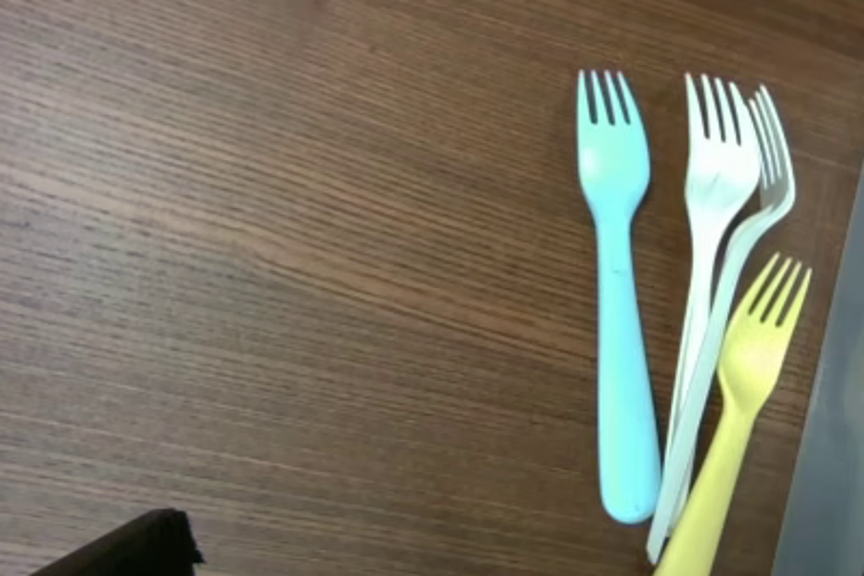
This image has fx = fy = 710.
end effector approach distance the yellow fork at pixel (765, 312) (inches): 6
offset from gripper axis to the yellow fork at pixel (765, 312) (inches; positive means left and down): -3, 2
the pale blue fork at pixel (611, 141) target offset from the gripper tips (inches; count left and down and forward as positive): -1, -1, 7
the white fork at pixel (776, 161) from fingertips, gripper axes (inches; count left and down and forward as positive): -3, 0, 7
